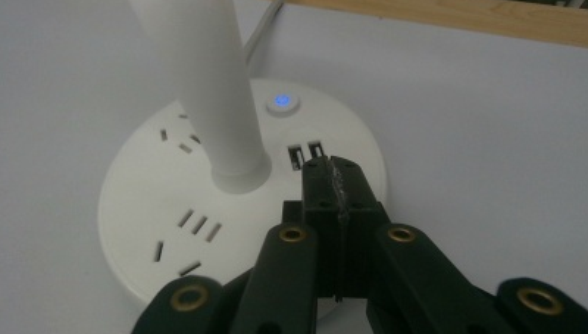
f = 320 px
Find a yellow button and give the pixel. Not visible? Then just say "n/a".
n/a
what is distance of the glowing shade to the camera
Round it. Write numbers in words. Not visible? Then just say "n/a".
n/a
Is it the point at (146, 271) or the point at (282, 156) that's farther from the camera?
the point at (282, 156)
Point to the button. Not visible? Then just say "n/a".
(284, 102)
